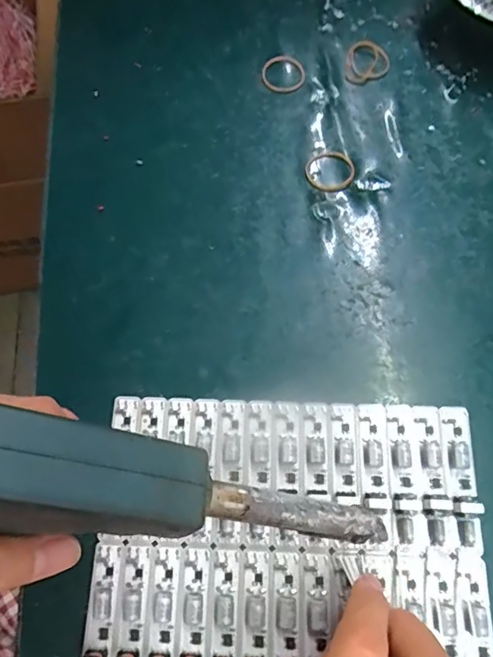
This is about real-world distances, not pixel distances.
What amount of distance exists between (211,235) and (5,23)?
0.707 metres

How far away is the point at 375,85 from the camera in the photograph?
1.145 feet

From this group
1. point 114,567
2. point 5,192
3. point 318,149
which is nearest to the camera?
point 114,567

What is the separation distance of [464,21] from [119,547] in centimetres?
40.4

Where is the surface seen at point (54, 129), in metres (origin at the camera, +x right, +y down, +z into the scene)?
(-0.135, -0.139, 0.349)

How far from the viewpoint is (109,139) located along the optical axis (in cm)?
34.5

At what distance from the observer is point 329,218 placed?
0.315m

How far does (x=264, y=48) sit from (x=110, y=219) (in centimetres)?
17.2

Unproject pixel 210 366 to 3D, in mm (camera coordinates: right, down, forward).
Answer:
(-21, 22, 288)

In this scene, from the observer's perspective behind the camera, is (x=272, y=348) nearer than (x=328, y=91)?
Yes

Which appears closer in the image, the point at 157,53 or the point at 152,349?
the point at 152,349

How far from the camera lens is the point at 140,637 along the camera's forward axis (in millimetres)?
241

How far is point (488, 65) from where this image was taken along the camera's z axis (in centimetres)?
34.8

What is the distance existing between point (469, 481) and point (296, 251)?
162mm

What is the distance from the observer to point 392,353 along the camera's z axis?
286 millimetres

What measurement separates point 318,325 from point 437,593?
0.487 ft

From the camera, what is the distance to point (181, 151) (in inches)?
13.19

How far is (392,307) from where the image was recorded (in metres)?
0.295

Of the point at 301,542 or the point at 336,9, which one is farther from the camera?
the point at 336,9

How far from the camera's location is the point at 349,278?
0.301m

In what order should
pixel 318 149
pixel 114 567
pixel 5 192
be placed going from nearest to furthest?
1. pixel 114 567
2. pixel 318 149
3. pixel 5 192

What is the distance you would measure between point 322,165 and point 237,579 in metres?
0.252

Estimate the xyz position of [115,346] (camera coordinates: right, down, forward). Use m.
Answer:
(-0.078, 0.011, 0.297)
